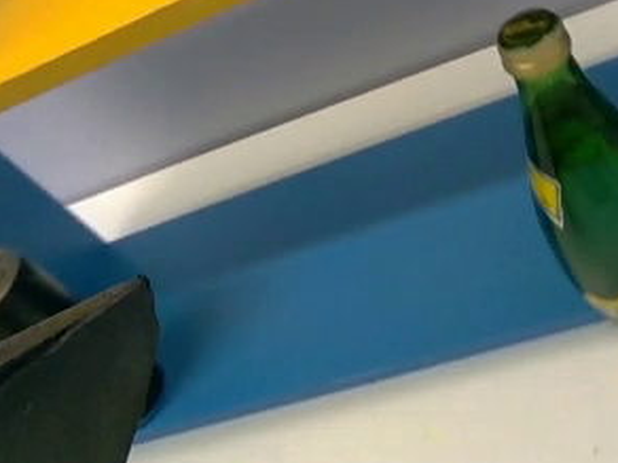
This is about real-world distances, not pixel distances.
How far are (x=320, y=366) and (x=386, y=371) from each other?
48mm

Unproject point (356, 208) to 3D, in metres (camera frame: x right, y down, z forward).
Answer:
(0.036, -0.017, 0.605)

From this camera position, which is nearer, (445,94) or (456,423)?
(456,423)

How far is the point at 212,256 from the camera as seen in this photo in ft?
2.165

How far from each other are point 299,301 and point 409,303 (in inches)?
3.44

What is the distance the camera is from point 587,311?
44.8cm

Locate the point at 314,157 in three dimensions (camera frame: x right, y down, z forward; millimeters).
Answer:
(6, -60, 680)

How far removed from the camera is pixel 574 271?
0.399 meters

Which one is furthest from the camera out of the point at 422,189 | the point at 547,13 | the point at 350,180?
the point at 350,180

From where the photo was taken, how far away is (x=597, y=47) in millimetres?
582

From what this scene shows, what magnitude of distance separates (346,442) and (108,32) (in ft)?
0.918

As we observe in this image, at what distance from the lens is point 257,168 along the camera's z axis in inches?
28.03

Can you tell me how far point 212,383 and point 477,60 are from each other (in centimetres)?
31.6

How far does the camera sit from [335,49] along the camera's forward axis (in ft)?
2.232

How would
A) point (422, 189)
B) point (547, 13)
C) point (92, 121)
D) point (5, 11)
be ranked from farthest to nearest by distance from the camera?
point (92, 121)
point (422, 189)
point (5, 11)
point (547, 13)

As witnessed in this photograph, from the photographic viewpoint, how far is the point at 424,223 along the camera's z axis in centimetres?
56.0

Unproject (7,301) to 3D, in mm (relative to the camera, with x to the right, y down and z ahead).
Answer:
(-167, 39, 493)

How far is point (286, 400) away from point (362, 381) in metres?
0.053

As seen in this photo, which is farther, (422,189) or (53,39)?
(422,189)

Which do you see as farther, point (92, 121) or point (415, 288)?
point (92, 121)

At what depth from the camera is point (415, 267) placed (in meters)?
0.538

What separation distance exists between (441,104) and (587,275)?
27.2cm

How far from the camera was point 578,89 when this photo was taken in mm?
335
